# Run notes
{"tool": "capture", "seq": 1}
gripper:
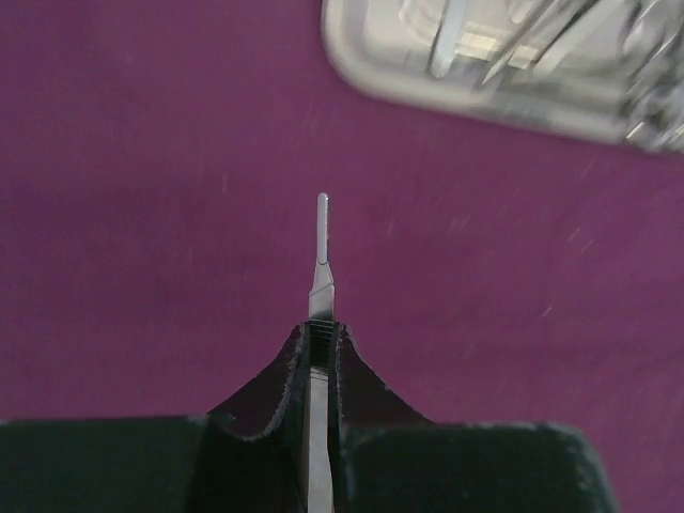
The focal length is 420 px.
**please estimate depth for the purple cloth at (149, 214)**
~21.8 cm

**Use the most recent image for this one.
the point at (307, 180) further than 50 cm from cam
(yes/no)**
No

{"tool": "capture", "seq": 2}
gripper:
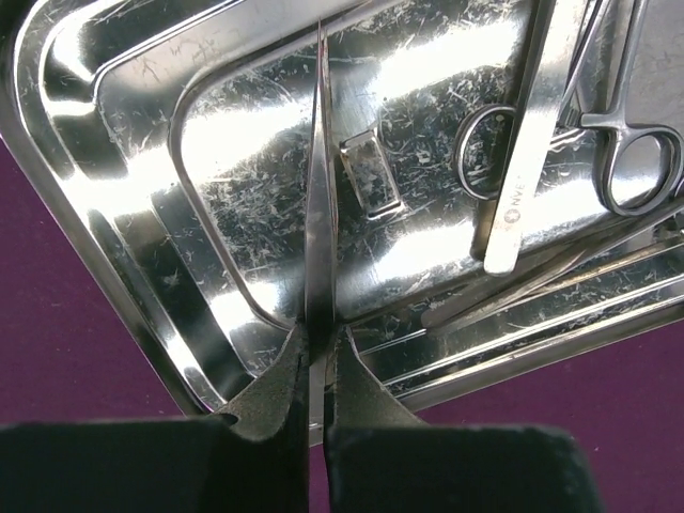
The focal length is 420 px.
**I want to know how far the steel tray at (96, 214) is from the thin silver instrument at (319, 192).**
~7.4 cm

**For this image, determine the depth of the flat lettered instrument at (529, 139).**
~12.7 cm

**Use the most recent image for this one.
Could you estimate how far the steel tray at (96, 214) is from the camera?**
~13.3 cm

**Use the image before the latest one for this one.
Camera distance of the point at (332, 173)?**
~22.8 cm

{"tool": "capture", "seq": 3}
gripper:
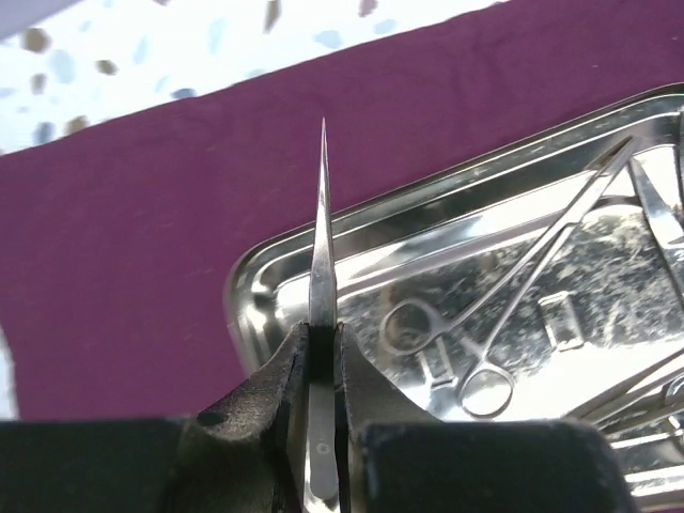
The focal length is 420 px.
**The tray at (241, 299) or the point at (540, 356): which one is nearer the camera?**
The point at (540, 356)

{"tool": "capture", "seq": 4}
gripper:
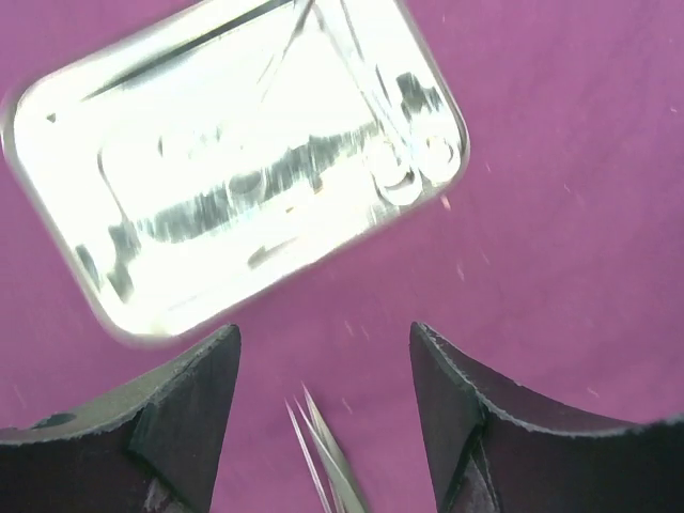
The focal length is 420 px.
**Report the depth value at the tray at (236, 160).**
~25.5 cm

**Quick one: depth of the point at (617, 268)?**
~27.4 cm

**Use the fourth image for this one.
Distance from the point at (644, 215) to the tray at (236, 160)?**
~26.9 cm

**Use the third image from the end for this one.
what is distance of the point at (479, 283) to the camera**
~14.4 cm

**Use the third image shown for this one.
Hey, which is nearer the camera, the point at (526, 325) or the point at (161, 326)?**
The point at (526, 325)

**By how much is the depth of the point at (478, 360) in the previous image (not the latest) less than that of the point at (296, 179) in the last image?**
6.1 cm

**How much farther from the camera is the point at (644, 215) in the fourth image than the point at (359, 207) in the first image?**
4.2 cm

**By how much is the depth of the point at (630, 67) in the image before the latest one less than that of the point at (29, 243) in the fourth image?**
7.2 cm

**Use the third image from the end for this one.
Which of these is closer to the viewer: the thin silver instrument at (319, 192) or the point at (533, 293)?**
The thin silver instrument at (319, 192)

